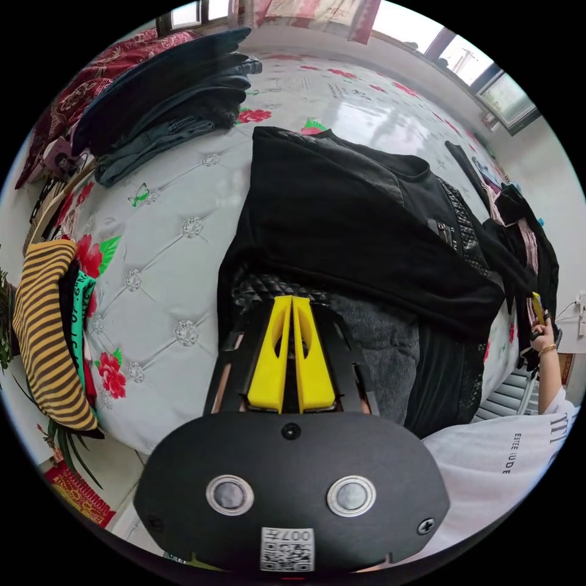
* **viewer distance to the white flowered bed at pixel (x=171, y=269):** 19.1cm
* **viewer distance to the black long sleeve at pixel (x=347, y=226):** 19.8cm
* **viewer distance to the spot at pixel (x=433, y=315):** 20.3cm
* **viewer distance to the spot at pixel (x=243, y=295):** 18.0cm
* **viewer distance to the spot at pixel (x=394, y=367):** 19.6cm
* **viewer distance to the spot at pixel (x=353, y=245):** 19.9cm
